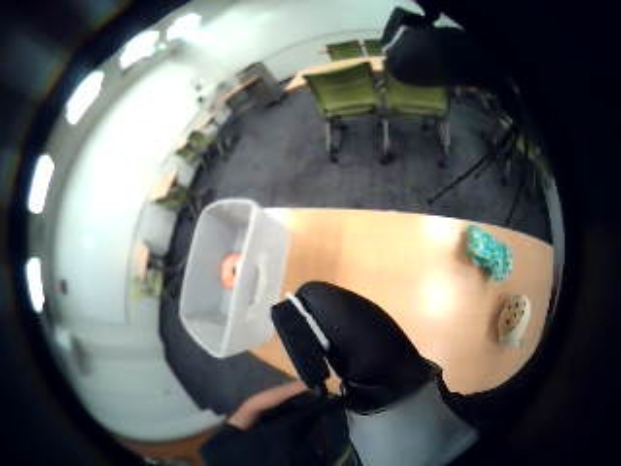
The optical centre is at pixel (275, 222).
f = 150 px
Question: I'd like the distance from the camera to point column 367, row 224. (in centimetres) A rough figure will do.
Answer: 31 centimetres.

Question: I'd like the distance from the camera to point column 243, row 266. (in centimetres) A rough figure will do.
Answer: 25 centimetres.

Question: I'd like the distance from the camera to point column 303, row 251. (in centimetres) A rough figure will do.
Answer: 36 centimetres.

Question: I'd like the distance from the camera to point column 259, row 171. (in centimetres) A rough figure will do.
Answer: 154 centimetres.

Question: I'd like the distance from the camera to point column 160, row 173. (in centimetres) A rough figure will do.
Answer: 187 centimetres.

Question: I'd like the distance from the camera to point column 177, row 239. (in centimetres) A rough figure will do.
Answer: 193 centimetres.

